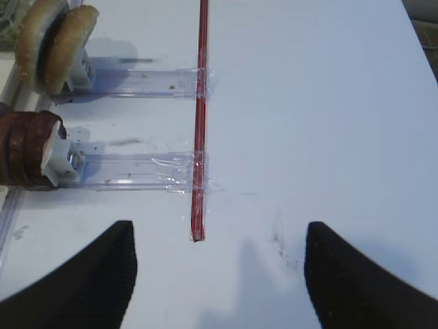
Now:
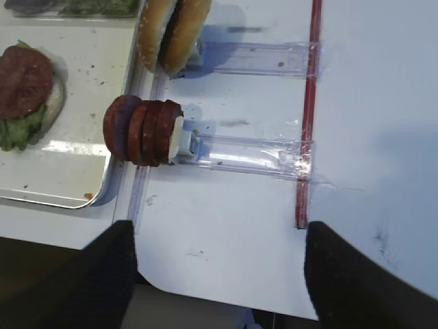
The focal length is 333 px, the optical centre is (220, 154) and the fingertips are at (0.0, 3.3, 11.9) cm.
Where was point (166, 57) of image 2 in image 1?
[47, 69]
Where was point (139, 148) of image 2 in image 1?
[4, 157]
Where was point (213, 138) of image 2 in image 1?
[101, 158]
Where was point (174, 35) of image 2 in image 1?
[55, 43]
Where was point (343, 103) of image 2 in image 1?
[231, 118]
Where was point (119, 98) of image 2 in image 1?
out of view
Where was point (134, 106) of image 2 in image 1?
[2, 112]
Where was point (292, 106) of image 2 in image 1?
[184, 123]
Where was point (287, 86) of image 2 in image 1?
[179, 106]
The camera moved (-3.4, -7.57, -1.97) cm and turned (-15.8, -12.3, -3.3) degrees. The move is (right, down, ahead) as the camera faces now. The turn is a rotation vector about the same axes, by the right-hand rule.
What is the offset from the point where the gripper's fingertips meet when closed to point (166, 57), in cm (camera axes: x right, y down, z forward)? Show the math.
In image 1: (47, 69)
Lens distortion: small
With the camera's turn undone = (47, 69) rotated by (15.8, 12.3, 3.3) degrees = (124, -35)
Disparity in y = -35 − 57 = -92 px
Pixels from centre = -35 − 154 = -189 px
Depth = (focal length × move down − pixels from centre × move ahead) ÷ disparity = (333 × (-7.57) − (-189) × (-1.97)) ÷ (-92) = (-2520.81 − 372.33) ÷ (-92) = -2893.14 ÷ (-92) = 31.4 cm
Right of the camera = (x − centre x) × depth ÷ focal length = (166 − 220) × 31.4 ÷ 333 = -5.1 cm
Down from the camera = (y − centre y) × depth ÷ focal length = (57 − 154) × 31.4 ÷ 333 = -9.1 cm
Offset = (right, down, depth) − fingertips = (-5.1, -9.1, 31.4) − (0.0, 3.3, 11.9) = (-5.1, -12.4, 19.5) cm
Is that point where the fingertips would close? no
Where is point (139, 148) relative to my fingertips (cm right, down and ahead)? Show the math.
In image 1: (4, 157)
Lens distortion: small
With the camera's turn undone = (4, 157) rotated by (15.8, 12.3, 3.3) degrees = (91, 58)
Disparity in y = 58 − 148 = -90 px
Pixels from centre = 58 − 154 = -96 px
Depth = (focal length × move down − pixels from centre × move ahead) ÷ disparity = (333 × (-7.57) − (-96) × (-1.97)) ÷ (-90) = (-2520.81 − 189.12) ÷ (-90) = -2709.93 ÷ (-90) = 30.1 cm
Right of the camera = (x − centre x) × depth ÷ focal length = (139 − 220) × 30.1 ÷ 333 = -7.3 cm
Down from the camera = (y − centre y) × depth ÷ focal length = (148 − 154) × 30.1 ÷ 333 = -0.5 cm
Offset = (right, down, depth) − fingertips = (-7.3, -0.5, 30.1) − (0.0, 3.3, 11.9) = (-7.3, -3.8, 18.2) cm
Is that point where the fingertips would close? no
